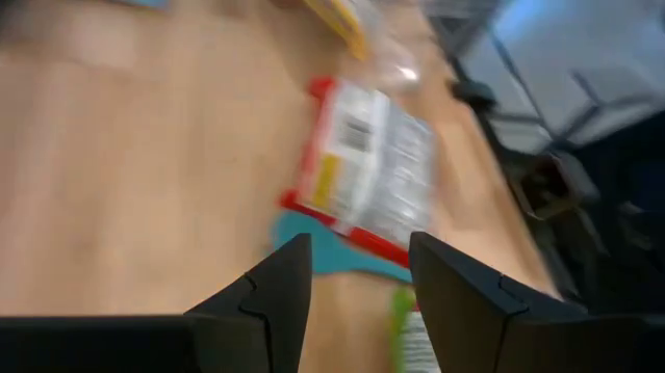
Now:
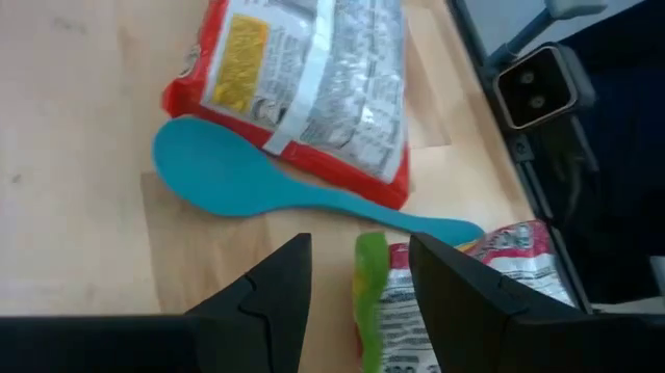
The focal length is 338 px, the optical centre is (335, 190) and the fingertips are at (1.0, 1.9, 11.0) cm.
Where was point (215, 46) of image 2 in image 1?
[310, 171]
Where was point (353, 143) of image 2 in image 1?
[394, 229]
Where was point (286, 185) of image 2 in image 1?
[348, 255]
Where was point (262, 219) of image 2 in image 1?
[331, 278]
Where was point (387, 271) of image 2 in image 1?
[409, 314]
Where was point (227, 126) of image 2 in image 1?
[313, 216]
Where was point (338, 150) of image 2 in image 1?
[385, 233]
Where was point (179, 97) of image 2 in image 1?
[286, 199]
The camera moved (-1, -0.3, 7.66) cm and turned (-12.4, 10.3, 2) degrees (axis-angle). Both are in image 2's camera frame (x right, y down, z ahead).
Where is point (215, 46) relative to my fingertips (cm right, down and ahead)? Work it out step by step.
In image 1: (310, 171)
Lens distortion: small
Corrected for the turn = (310, 171) rotated by (12.4, -10.3, -2) degrees = (243, 96)
Shift in y = 96 - 46 = 50 px
Pixels from centre = 96 - 190 = -94 px
Depth = (focal length · move down - pixels from centre · move ahead) / shift = (338 · (-0.3) - (-94) · 7.66) / 50 = (-101.4 - (-720.04)) / 50 = 618.64 / 50 = 12.4 cm
Right of the camera = (x - centre x) · depth / focal length = (215 - 335) · 12.4 / 338 = -4.4 cm
Down from the camera = (y - centre y) · depth / focal length = (46 - 190) · 12.4 / 338 = -5.3 cm
From the fingertips = (right, down, depth) - fingertips = (-4.4, -5.3, 12.4) - (1.0, 1.9, 11.0) = (-5.4, -7.2, 1.4) cm
If I closed now, would that point be between the fingertips? no
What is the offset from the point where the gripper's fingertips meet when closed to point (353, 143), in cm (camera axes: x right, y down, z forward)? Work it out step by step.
In image 1: (394, 229)
Lens distortion: small
Corrected for the turn = (394, 229) rotated by (12.4, -10.3, -2) degrees = (332, 154)
Shift in x = 332 - 353 = -21 px
Pixels from centre = 332 - 335 = -3 px
Depth = (focal length · move right - pixels from centre · move ahead) / shift = (338 · (-1) - (-3) · 7.66) / (-21) = (-338 - (-22.98)) / (-21) = -315.02 / (-21) = 15.0 cm
Right of the camera = (x - centre x) · depth / focal length = (353 - 335) · 15.0 / 338 = 0.8 cm
Down from the camera = (y - centre y) · depth / focal length = (143 - 190) · 15.0 / 338 = -2.1 cm
From the fingertips = (right, down, depth) - fingertips = (0.8, -2.1, 15.0) - (1.0, 1.9, 11.0) = (-0.2, -4.0, 4.0) cm
If I closed now, would that point be between the fingertips? no
